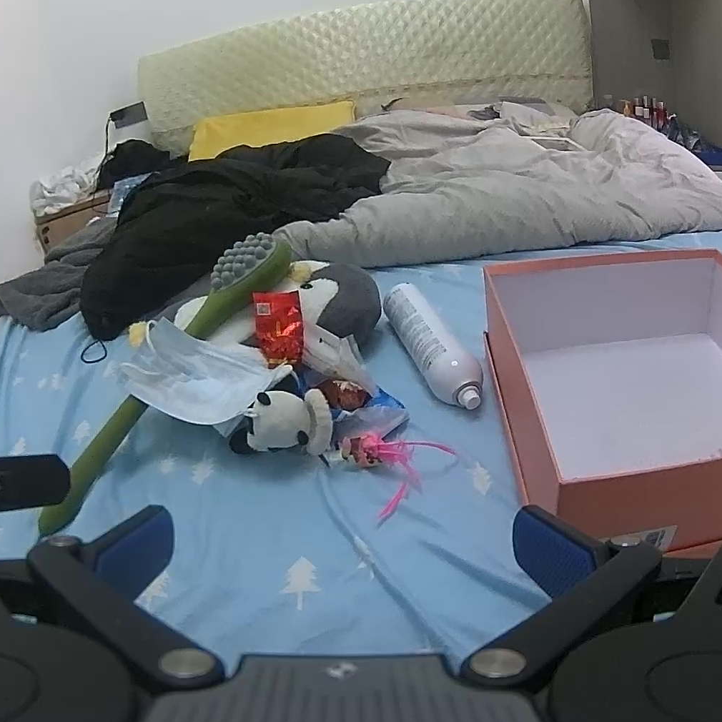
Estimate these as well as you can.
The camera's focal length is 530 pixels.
Q: Judging from the image, how far is the orange box seen at x=675, y=407 from the white can seen at x=452, y=372?
A: Approx. 9.7 in.
Q: Does the white can seen at x=452, y=372 surpass 4 in in width? Write 1 for yes and 0 for no.
A: 0
